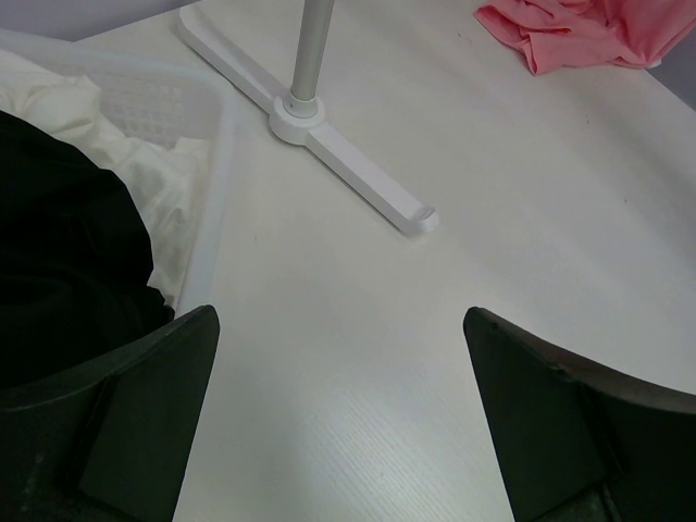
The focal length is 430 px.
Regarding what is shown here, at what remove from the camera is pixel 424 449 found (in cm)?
34.9

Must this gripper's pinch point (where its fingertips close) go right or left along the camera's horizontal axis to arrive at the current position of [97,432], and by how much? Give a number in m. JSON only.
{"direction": "left", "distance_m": 0.044}

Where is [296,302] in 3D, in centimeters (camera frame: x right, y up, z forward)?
(-4.8, -3.4, 38.2)

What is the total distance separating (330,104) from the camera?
485 millimetres

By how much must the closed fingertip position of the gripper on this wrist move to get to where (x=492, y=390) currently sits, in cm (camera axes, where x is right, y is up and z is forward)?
(4.4, -1.8, -2.4)

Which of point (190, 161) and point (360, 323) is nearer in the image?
point (190, 161)

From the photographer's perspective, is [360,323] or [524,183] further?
[524,183]

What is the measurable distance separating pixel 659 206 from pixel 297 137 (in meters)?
0.446

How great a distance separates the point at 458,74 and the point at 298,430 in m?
0.469

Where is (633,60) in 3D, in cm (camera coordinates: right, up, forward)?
(41.4, 29.8, 61.1)

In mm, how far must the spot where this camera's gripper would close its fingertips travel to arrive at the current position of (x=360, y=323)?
238

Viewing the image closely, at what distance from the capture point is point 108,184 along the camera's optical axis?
10.50 inches

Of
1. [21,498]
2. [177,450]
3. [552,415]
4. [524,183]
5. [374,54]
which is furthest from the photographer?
[374,54]

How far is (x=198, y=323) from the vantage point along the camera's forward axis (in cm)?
12.8

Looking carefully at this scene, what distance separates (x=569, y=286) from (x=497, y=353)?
0.372m

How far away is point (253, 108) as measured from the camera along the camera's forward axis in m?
0.462

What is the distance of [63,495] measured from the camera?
0.069 meters

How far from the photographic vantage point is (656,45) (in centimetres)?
59.5

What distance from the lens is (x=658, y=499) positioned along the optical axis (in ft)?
0.205

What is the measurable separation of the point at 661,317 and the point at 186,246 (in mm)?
480

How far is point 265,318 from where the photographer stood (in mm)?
371

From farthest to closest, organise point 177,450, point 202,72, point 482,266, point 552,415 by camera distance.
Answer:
point 482,266, point 202,72, point 177,450, point 552,415

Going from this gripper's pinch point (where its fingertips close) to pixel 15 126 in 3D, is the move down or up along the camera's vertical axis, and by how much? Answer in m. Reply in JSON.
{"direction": "up", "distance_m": 0.101}

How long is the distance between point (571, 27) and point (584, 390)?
67.2cm

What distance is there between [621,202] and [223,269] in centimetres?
46.5

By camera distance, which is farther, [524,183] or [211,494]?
[524,183]

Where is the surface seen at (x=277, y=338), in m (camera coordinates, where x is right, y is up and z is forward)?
(-0.062, -0.064, 0.365)
